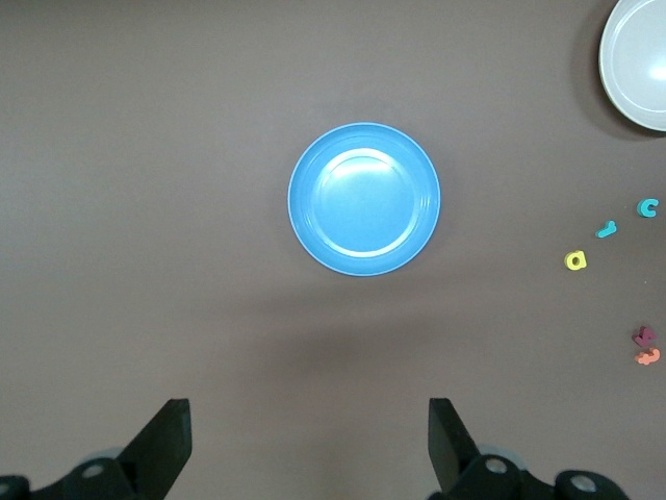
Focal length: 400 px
| Image-frame vertical shift to point the jaws at the blue plate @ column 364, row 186 | Up |
| sideways alignment to the blue plate | Right: 2 in |
| forward gap from the jaw tips along the gripper's pointing direction to the blue plate | 15 in |
